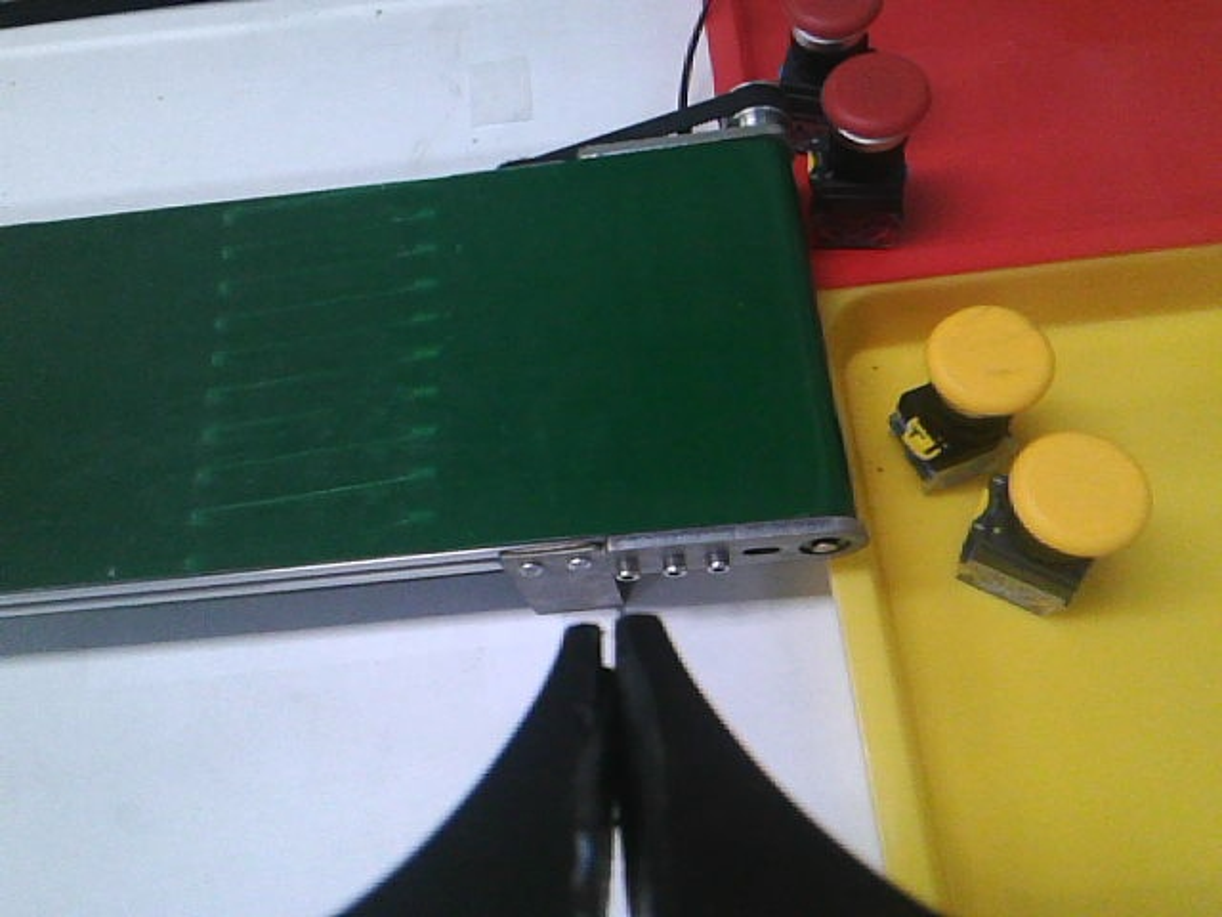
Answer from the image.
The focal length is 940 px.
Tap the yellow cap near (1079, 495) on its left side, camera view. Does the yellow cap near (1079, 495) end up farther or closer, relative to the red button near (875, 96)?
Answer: farther
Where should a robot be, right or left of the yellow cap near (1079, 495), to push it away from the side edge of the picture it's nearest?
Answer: right
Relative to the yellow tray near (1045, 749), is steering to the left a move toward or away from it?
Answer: away from
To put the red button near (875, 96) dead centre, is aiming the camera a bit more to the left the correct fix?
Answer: no
